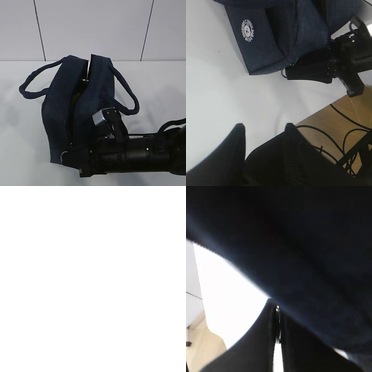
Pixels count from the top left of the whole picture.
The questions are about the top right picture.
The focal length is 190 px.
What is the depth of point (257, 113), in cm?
34.9
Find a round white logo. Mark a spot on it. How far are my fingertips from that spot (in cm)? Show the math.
Where the fingertips would meet: pixel (265, 137), depth ~ 12.0 cm
Round white logo: pixel (248, 30), depth ~ 28.6 cm
Forward = object depth - fingertip depth = 28.6 - 12.0 = 16.6 cm
Right of the fingertips ~ -2.2 cm
Down from the fingertips ~ -11.6 cm
Straight-line distance = sqrt(forward**2 + right**2 + down**2) = sqrt(16.6**2 + (-2.2)**2 + (-11.6)**2) = 20.4 cm
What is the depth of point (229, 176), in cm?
6.6
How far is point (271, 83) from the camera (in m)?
0.36
